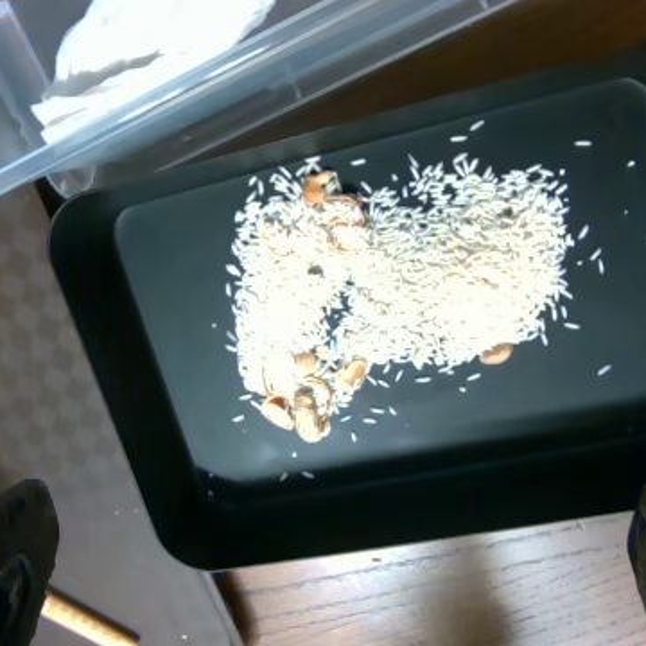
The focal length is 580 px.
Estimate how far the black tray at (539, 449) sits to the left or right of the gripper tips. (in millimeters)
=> right: 101mm
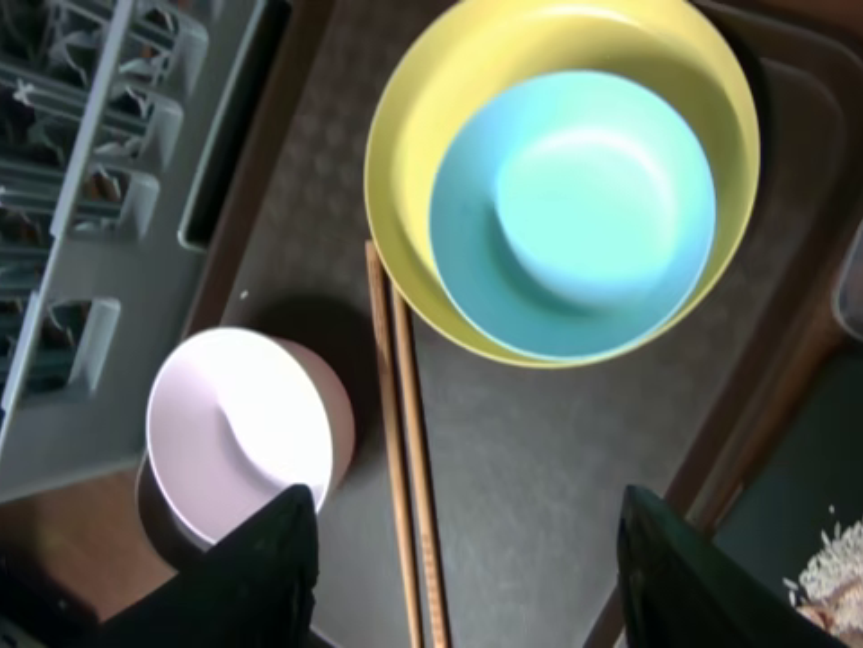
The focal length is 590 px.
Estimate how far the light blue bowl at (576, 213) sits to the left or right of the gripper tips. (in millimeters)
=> right: 55mm
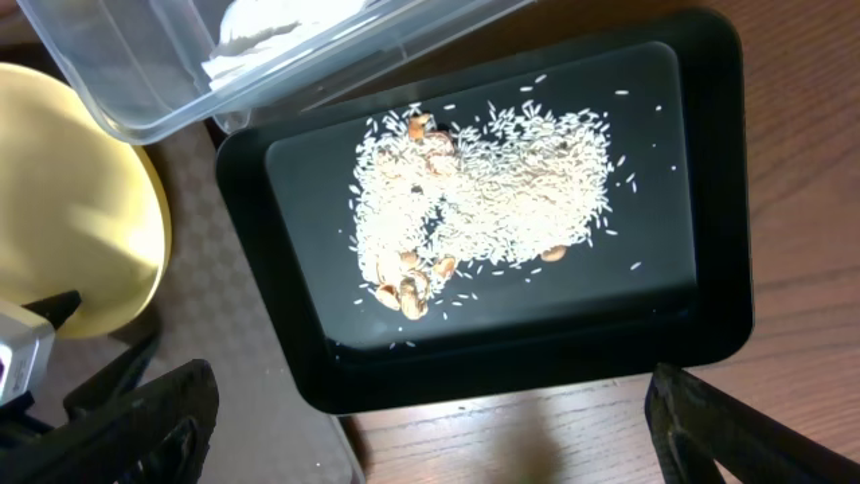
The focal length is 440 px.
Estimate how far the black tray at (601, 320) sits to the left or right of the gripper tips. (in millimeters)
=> right: 114mm
